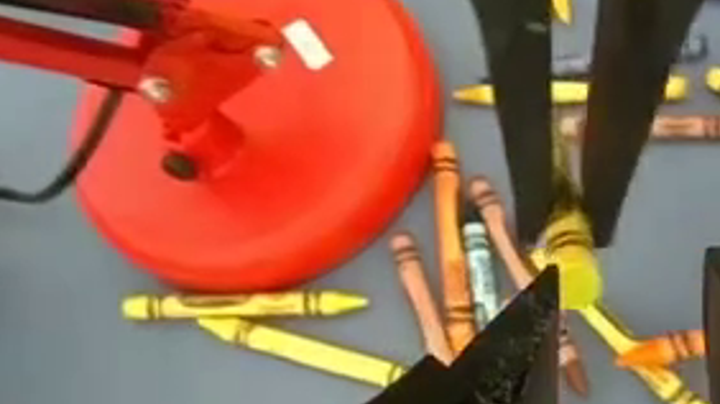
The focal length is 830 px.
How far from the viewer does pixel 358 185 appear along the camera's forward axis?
305 millimetres

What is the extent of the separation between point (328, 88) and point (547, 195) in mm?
192

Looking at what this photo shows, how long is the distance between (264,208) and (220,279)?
0.097 feet

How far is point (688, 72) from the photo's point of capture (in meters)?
0.308

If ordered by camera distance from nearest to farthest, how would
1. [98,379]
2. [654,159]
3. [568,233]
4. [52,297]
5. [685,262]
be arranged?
[568,233] → [685,262] → [654,159] → [98,379] → [52,297]

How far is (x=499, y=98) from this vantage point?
138 mm

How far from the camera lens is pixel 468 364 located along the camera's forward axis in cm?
7.3

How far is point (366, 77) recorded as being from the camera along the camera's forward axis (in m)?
0.322

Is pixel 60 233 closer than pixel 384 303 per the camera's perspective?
No

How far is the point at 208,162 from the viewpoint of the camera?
12.40 inches

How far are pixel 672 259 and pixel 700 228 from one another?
16mm

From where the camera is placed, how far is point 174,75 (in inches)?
11.13

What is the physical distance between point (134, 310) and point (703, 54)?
238 millimetres

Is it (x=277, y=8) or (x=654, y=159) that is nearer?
(x=654, y=159)

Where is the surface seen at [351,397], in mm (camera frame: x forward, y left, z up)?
(295, 1, -67)

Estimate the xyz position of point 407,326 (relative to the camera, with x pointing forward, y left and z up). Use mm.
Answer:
(300, -18, -44)

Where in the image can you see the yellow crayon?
[573,269]

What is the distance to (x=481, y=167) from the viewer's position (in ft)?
1.045
